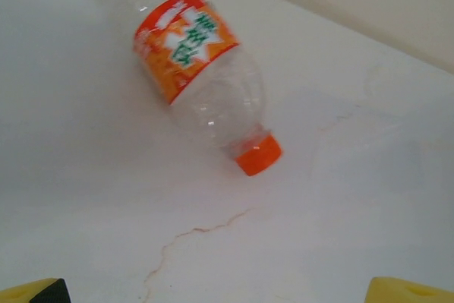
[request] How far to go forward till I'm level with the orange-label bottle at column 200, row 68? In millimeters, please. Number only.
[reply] 105
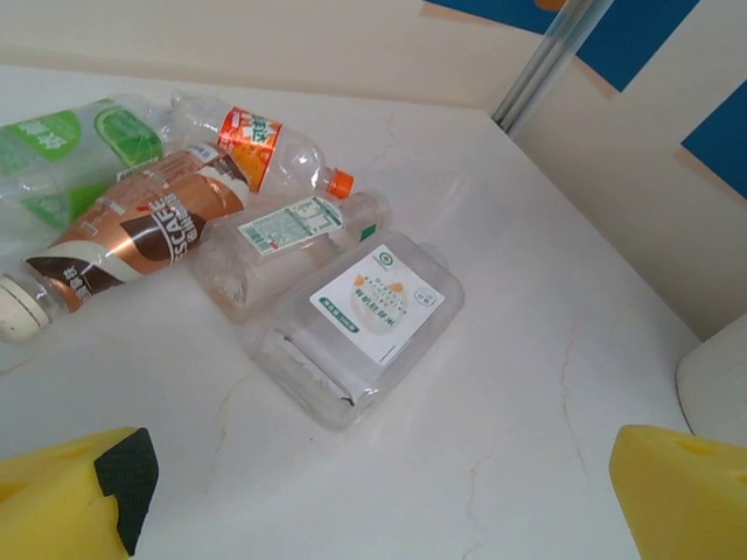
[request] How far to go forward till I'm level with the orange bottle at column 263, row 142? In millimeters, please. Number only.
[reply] 294
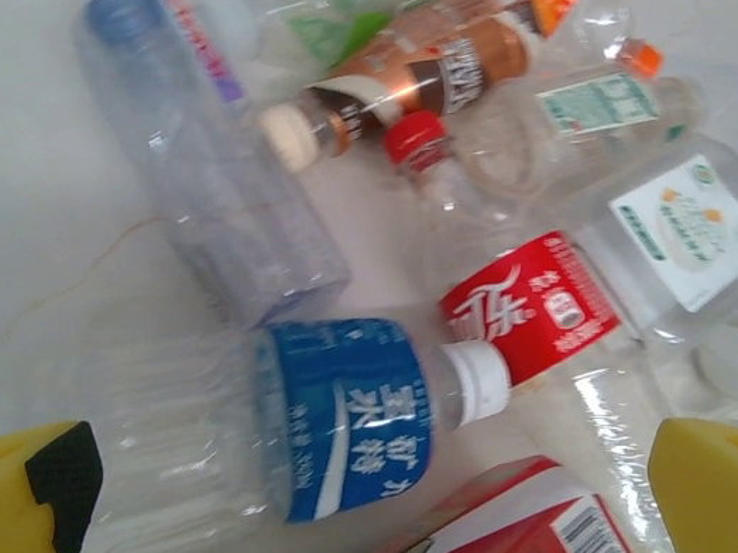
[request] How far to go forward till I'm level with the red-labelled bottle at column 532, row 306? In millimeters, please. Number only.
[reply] 111
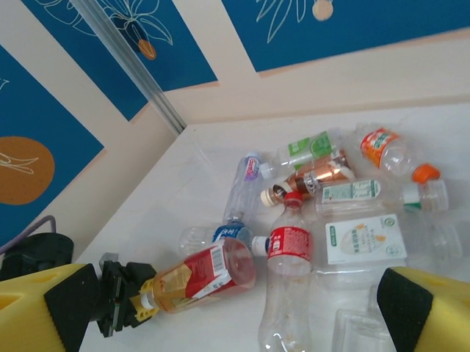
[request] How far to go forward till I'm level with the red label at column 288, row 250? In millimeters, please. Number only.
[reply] 227
